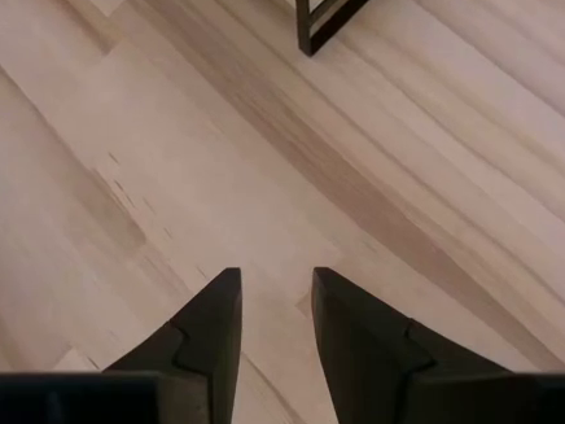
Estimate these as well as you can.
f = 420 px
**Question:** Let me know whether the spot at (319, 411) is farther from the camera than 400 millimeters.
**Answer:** No

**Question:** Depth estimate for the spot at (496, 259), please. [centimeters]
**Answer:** 28.0

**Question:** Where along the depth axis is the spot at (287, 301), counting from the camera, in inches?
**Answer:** 11.2

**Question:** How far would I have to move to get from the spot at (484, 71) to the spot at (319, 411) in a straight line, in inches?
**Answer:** 9.9

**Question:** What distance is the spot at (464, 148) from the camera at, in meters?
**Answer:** 0.293

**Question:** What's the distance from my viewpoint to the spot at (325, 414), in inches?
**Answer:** 10.7

